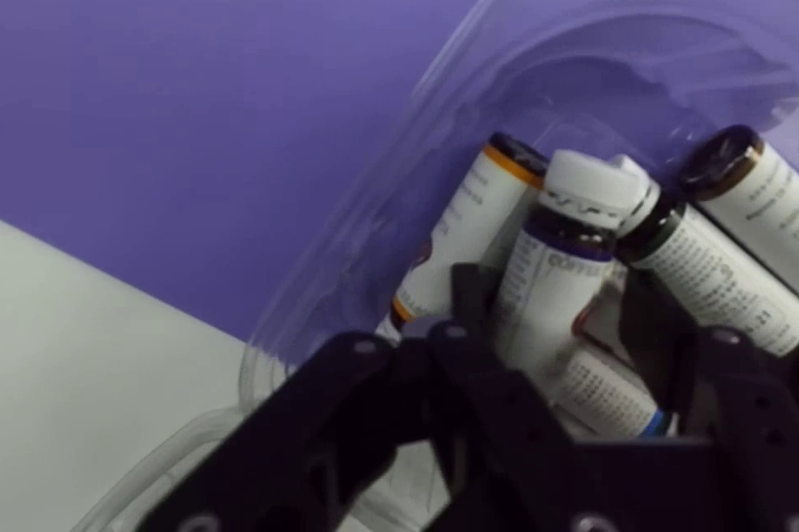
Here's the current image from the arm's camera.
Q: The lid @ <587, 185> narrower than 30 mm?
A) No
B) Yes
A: B) Yes
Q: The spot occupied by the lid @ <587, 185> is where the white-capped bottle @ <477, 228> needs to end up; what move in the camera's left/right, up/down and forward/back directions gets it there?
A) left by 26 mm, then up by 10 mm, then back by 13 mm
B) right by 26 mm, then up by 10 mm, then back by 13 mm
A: B) right by 26 mm, then up by 10 mm, then back by 13 mm
